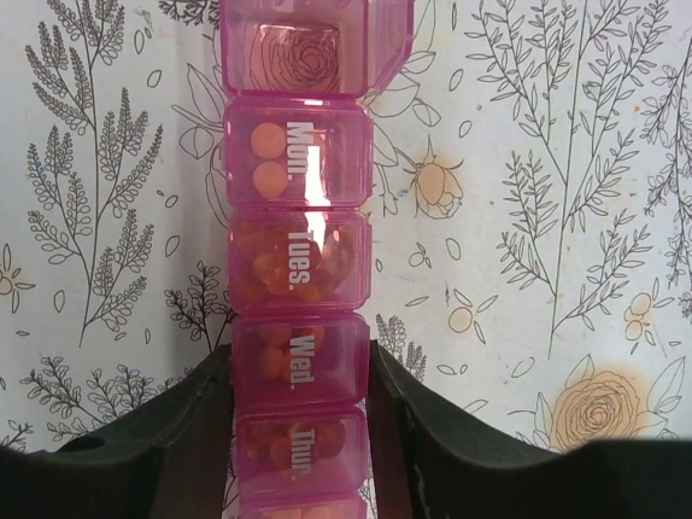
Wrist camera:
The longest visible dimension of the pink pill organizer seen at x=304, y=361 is 38 millimetres.
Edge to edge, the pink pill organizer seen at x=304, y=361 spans 27 millimetres.
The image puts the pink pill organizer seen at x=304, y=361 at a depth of 132 millimetres.
